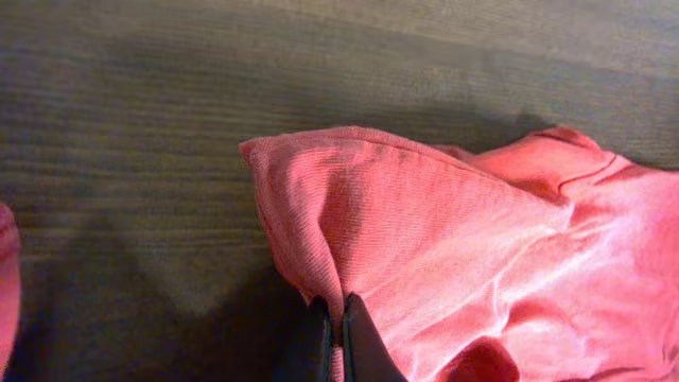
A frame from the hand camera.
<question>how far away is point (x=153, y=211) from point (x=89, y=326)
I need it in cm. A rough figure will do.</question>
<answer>5 centimeters</answer>
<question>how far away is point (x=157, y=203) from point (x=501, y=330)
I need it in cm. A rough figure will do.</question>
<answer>17 centimeters</answer>
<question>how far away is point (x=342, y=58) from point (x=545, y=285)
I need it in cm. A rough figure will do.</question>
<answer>16 centimeters</answer>
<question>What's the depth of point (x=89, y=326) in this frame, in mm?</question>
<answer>127 millimeters</answer>
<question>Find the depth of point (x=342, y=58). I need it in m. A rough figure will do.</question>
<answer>0.16 meters</answer>
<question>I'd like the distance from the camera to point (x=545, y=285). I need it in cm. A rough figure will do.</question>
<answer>19 centimeters</answer>
